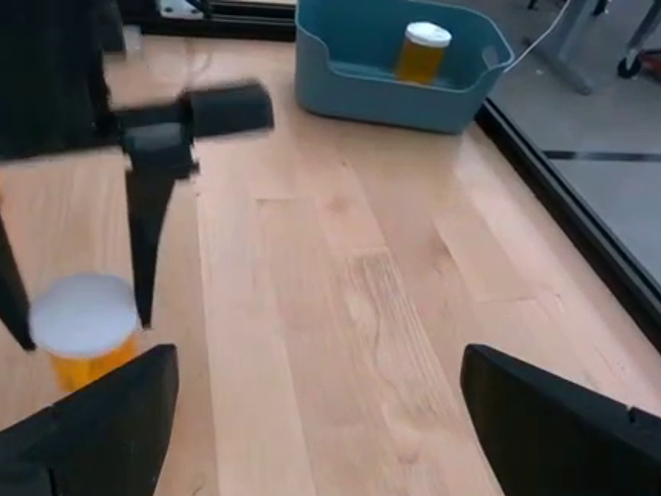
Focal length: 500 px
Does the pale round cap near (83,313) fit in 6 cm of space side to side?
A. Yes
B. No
A. Yes
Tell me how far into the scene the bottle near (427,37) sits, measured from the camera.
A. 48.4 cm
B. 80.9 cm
A. 48.4 cm
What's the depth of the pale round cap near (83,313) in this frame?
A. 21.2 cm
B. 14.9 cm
A. 21.2 cm
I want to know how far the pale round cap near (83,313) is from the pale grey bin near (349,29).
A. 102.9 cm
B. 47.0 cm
B. 47.0 cm
